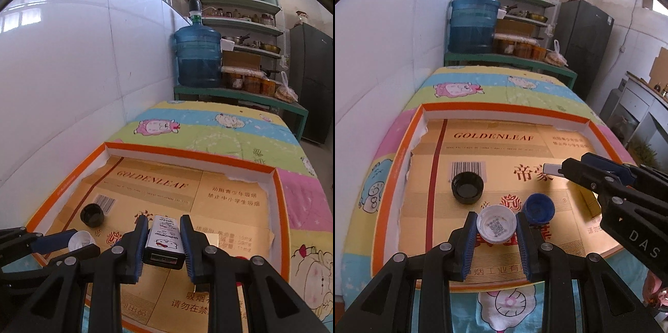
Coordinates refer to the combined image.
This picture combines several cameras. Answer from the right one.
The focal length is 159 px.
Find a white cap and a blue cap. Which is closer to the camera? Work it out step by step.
White cap: at (496, 224), depth ≈ 12.0 cm
Blue cap: at (538, 208), depth ≈ 14.8 cm
Comparison: 12.0 < 14.8
Answer: white cap
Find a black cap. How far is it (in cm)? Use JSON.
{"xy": [467, 187], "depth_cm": 15.2}
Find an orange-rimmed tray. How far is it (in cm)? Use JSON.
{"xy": [501, 106], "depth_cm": 22.8}
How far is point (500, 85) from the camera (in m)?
0.37
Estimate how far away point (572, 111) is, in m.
0.34
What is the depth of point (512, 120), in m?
0.25
